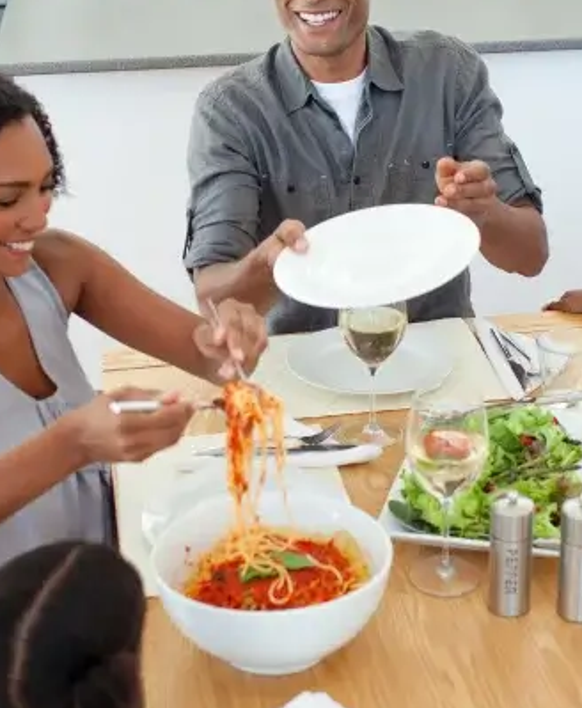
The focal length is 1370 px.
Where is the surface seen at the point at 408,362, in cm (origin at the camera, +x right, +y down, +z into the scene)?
(17, 1, 193)

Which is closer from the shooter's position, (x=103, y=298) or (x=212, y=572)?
(x=212, y=572)

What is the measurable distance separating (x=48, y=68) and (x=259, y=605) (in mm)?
2082

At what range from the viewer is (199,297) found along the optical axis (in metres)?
2.16

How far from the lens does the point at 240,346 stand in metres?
1.67

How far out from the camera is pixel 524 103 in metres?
3.34

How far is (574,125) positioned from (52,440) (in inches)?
90.0

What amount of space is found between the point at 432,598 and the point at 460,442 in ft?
0.53

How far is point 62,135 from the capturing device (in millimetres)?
3243

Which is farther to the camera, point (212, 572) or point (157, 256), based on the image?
point (157, 256)

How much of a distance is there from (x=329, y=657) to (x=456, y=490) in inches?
8.8

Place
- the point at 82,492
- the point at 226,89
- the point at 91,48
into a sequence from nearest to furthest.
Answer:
the point at 82,492, the point at 226,89, the point at 91,48

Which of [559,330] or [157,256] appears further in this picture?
[157,256]

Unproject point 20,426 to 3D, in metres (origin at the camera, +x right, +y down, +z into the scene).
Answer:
(-0.32, 0.09, 1.62)

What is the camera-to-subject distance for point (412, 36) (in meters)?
2.45

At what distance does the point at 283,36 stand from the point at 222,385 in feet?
5.68

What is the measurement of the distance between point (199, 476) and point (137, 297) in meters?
0.37

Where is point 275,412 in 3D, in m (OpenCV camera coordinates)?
(-0.02, 0.06, 1.48)

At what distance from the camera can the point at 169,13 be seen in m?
3.74

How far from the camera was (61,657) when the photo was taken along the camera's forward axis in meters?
1.09

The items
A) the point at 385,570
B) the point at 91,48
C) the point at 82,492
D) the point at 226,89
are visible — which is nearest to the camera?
the point at 385,570

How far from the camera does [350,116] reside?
2358 mm

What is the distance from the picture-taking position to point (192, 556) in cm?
138
